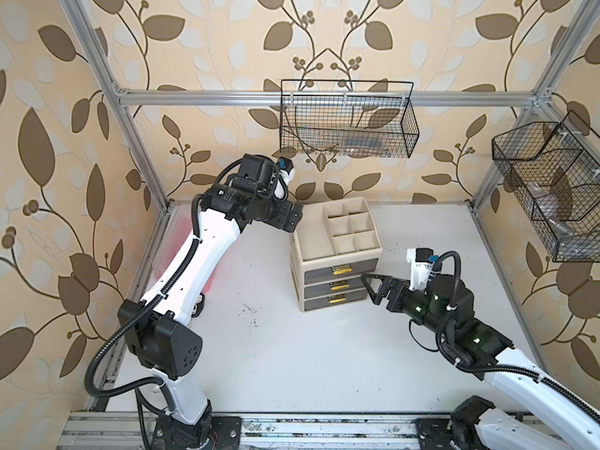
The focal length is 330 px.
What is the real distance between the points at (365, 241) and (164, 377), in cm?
52.4
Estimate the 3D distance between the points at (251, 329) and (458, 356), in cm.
54.6
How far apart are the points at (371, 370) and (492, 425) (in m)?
0.299
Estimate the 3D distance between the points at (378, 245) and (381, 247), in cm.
0.9
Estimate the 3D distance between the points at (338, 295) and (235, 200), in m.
0.462
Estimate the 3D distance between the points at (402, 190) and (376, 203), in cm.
10.5
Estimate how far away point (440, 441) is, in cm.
73.6
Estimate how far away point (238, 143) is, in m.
1.074
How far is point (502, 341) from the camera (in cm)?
55.2
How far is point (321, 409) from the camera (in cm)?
78.7
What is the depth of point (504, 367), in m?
0.502
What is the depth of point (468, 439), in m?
0.651
